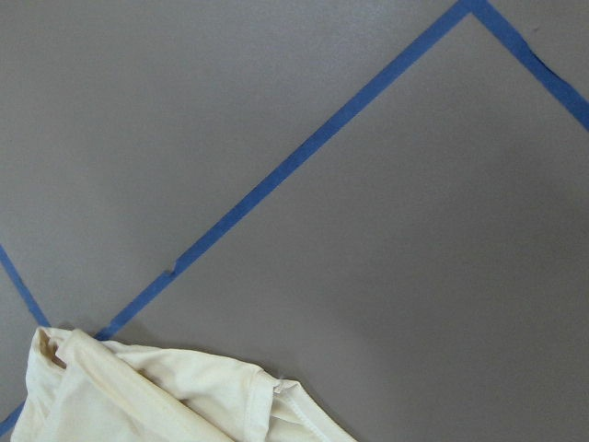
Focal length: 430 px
please estimate depth for the spot at pixel (x=244, y=243)
Give it in cm. No need to be exact.
Answer:
Roughly 29 centimeters.
From this vantage point, how far off is the spot at pixel (x=17, y=401) in cm? No need to be exact.
Answer:
Roughly 37 centimeters.
What distance separates the spot at pixel (x=364, y=29) from the camera in cm? No need to be exact.
Answer:
Roughly 26 centimeters.
Let me know whether the spot at pixel (x=506, y=17) is farther from the camera than 20 centimeters.
Answer:
Yes.
